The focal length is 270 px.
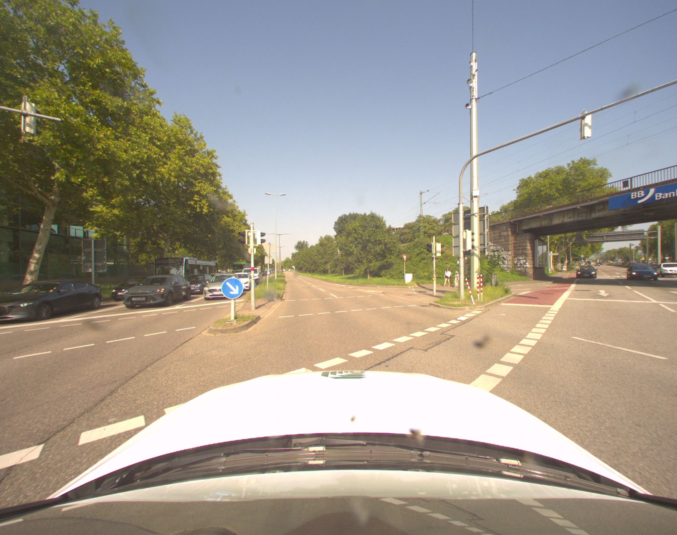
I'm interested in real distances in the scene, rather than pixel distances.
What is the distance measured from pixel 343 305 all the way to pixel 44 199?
16.5m

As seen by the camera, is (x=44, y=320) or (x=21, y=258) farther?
(x=21, y=258)

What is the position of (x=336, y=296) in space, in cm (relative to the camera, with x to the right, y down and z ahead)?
(-10, 170, 1560)

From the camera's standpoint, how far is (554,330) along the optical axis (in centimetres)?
649

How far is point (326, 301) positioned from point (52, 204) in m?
15.9

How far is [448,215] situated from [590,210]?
177ft

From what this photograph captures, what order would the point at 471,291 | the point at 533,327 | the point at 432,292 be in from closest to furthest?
the point at 533,327 → the point at 471,291 → the point at 432,292

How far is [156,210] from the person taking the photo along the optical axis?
26.5 meters

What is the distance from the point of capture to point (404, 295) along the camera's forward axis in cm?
1630

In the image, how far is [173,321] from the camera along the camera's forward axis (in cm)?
878

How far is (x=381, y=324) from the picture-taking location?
7.66 m

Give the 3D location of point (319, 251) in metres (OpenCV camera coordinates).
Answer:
(-4.70, -3.76, 65.06)

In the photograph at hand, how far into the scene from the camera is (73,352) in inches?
218

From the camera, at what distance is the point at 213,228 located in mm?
29204

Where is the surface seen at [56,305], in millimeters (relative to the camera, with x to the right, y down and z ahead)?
(-10996, 1463, 10491)

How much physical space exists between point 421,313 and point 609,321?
5013 millimetres

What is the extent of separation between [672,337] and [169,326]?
40.1 feet

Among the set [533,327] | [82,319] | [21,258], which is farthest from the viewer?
[21,258]

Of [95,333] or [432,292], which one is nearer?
[95,333]

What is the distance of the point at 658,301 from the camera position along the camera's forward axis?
11029 millimetres

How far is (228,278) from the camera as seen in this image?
311 inches

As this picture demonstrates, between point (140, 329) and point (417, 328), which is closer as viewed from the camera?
point (417, 328)

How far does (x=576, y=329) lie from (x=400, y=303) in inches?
256
